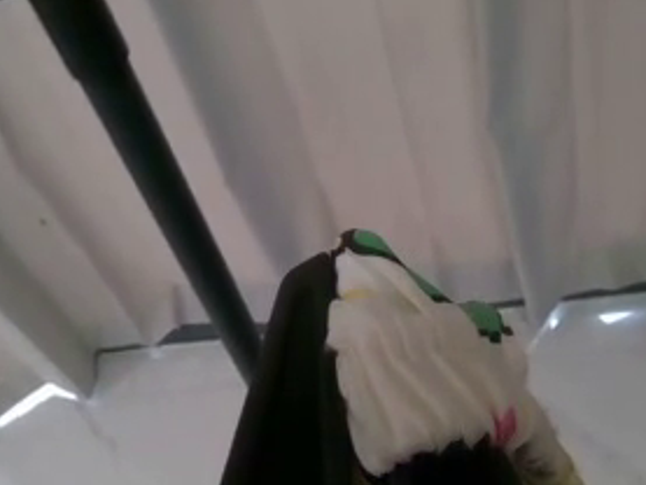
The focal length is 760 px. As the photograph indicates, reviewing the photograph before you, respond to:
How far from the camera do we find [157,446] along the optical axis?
4.709 feet

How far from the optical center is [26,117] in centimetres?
111.9

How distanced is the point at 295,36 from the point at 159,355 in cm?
82.4

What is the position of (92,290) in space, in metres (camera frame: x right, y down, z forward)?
(-0.440, 0.092, 1.416)

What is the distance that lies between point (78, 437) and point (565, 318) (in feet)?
3.195

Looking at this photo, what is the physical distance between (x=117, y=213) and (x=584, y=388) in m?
0.859

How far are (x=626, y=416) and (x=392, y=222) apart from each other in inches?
19.92

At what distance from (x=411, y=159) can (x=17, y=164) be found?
0.610m

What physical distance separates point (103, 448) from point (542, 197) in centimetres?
94.2

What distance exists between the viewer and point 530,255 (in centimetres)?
127.3

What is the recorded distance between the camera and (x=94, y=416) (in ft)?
4.954

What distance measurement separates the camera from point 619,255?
4.468 feet

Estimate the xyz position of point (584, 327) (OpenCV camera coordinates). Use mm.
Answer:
(469, 157, 1393)

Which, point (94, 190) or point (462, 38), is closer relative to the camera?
point (462, 38)

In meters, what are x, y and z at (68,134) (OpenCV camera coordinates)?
(-0.388, -0.164, 1.145)

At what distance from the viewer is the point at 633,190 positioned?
1.250 m

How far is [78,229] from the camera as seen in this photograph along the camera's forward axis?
1299 mm

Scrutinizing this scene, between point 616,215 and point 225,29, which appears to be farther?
point 616,215

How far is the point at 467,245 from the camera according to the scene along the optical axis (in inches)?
52.02

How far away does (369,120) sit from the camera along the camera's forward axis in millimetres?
1099

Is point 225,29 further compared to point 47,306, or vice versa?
point 47,306
